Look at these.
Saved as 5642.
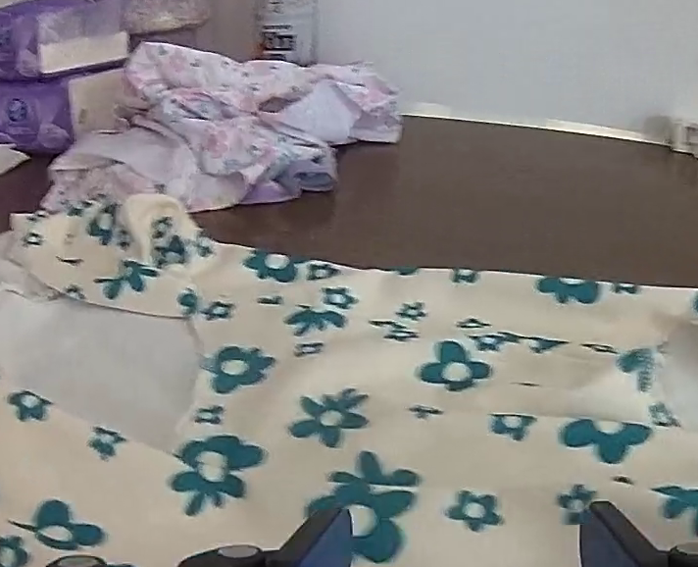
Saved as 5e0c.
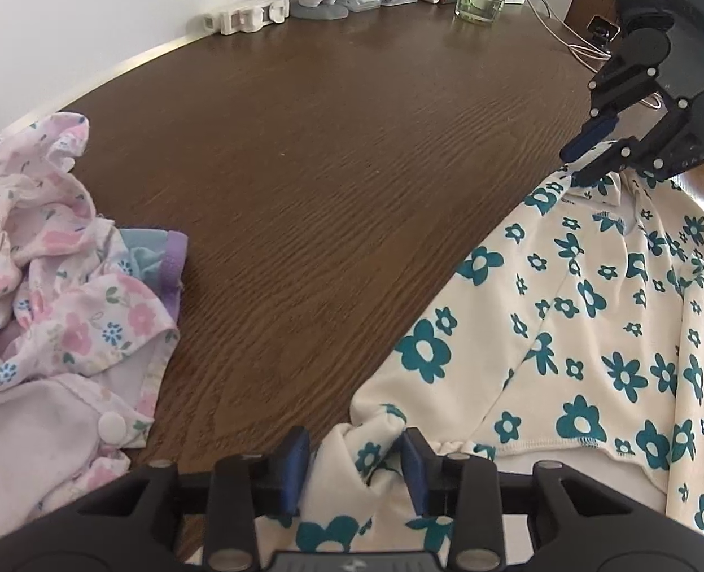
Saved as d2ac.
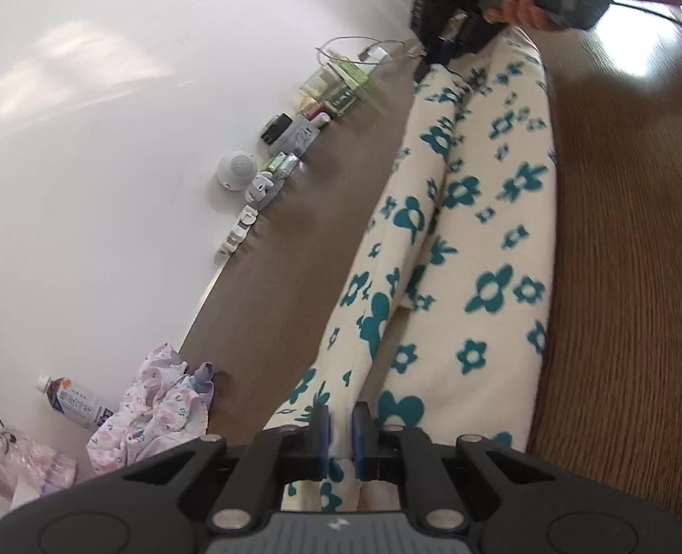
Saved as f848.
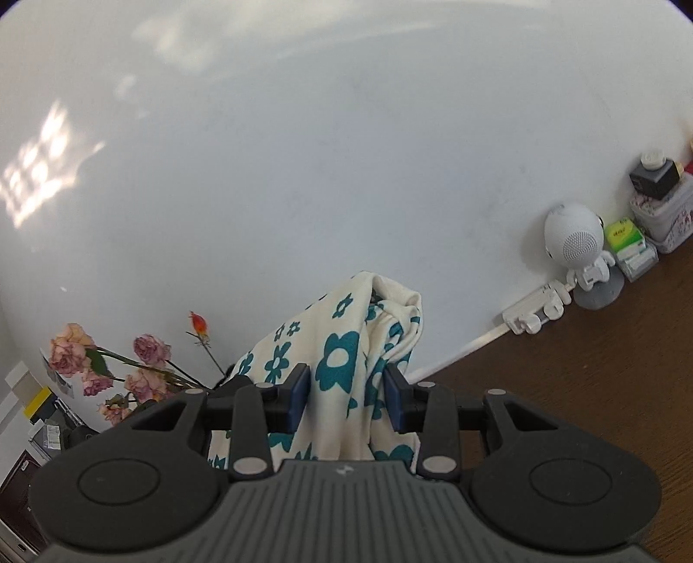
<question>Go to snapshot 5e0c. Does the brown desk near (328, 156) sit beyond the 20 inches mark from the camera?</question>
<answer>no</answer>
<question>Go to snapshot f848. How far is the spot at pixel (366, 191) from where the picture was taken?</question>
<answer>roughly 16.6 inches</answer>
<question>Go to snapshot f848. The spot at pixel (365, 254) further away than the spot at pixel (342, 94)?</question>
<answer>yes</answer>
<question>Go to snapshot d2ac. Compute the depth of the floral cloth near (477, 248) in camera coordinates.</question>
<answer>roughly 6.9 inches</answer>
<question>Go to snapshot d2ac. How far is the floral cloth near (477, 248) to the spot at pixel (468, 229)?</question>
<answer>roughly 0.7 inches</answer>
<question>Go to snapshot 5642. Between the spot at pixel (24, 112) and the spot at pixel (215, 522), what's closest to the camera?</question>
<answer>the spot at pixel (215, 522)</answer>
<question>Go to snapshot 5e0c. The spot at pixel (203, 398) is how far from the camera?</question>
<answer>roughly 7.0 inches</answer>
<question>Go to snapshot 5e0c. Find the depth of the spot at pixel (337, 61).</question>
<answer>roughly 15.0 inches</answer>
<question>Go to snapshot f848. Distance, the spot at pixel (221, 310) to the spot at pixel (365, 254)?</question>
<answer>roughly 12.3 inches</answer>
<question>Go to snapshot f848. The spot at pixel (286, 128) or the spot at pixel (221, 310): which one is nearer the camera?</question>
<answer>the spot at pixel (286, 128)</answer>
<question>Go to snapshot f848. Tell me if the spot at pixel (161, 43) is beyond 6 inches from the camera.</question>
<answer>yes</answer>
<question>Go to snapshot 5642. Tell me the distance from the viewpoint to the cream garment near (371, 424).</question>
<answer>roughly 10.1 inches</answer>
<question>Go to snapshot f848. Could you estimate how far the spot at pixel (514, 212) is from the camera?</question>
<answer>roughly 15.0 inches</answer>
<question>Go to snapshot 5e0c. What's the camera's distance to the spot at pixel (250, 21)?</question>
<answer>roughly 16.0 inches</answer>
